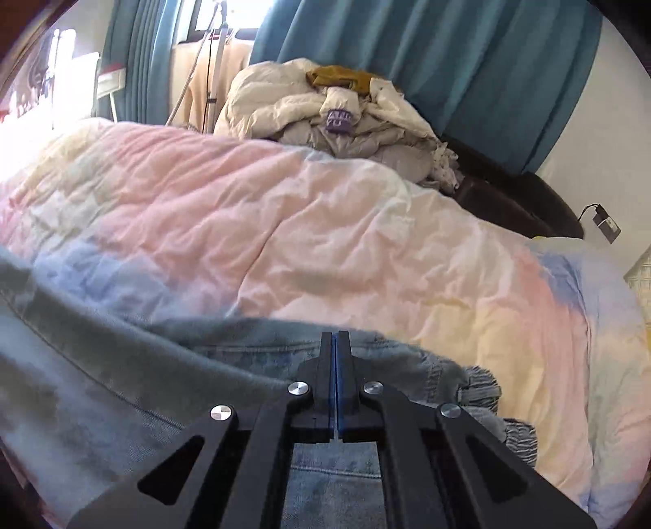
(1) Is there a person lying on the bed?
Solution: No, nobody is visible.
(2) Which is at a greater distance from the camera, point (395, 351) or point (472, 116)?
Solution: Point (472, 116).
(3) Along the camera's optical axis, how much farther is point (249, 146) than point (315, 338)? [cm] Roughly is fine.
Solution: ~18 centimeters.
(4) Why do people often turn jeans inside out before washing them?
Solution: To help keep the colour from fading.
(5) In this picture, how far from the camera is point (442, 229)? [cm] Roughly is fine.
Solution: ~35 centimeters.
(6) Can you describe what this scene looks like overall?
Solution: A bed with a soft, multicoloured cover fills most of the view, and a piece of blue denim clothing lies across it. Behind the bed are a heap of pale bedding, long blue curtains and what looks like a tripod or stand by a bright window. The dark jaws of a gripper reach in from the bottom.
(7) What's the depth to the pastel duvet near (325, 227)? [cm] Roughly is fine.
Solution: ~29 centimeters.
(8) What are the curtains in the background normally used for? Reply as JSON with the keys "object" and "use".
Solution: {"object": "curtains", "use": "covering a window to block light and give privacy"}
